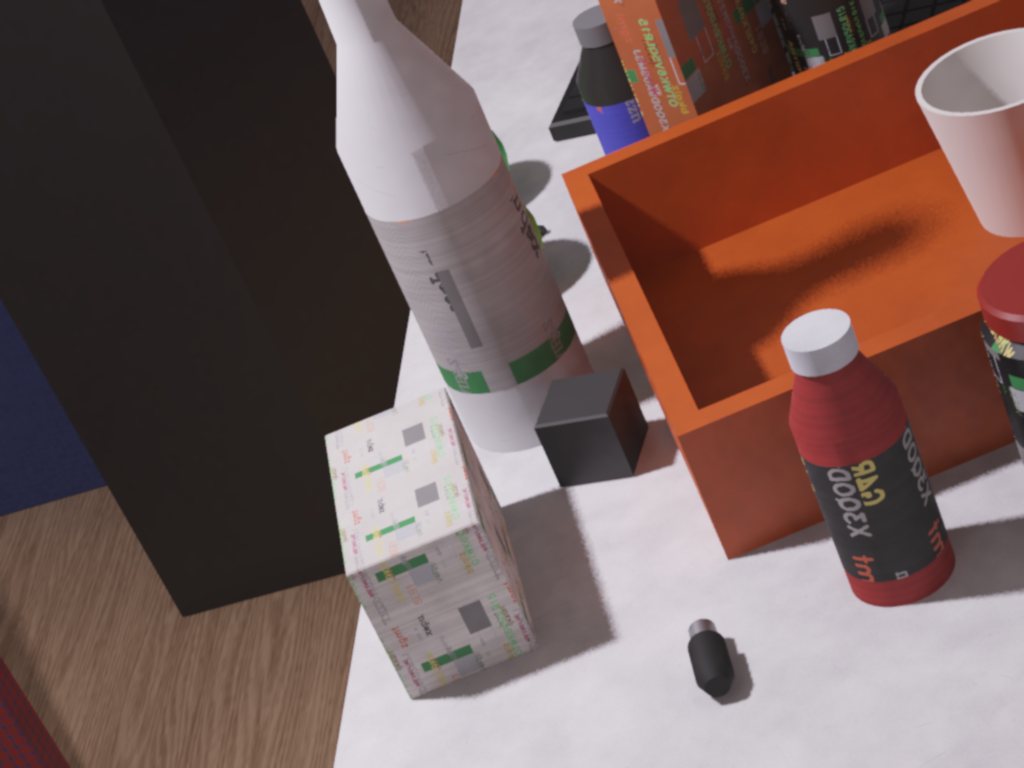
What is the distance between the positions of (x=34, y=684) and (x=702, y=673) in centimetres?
208.5

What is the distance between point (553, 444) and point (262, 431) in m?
1.65

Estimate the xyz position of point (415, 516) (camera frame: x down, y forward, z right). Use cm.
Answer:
(6.1, 108.6, -4.5)

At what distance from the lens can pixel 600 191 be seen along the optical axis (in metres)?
1.32

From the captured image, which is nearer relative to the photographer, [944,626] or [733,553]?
[944,626]

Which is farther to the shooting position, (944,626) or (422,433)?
(422,433)

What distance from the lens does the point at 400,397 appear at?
1.34 meters

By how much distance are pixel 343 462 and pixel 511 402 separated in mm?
120

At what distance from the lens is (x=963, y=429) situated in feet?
3.58

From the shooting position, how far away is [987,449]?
1.10 meters

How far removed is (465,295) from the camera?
1.20 meters

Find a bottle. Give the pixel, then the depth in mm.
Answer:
[864, 465], 993 mm

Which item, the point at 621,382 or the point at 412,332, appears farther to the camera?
the point at 412,332

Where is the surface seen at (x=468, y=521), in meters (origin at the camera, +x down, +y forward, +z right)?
(0.063, 1.066, -0.020)

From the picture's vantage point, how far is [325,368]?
288.8 centimetres

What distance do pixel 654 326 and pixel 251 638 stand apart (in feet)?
5.91

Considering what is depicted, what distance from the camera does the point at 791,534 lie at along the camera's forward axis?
1104mm

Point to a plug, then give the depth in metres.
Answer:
(710, 658), 1.024 metres

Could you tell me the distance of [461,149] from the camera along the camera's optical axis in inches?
45.83
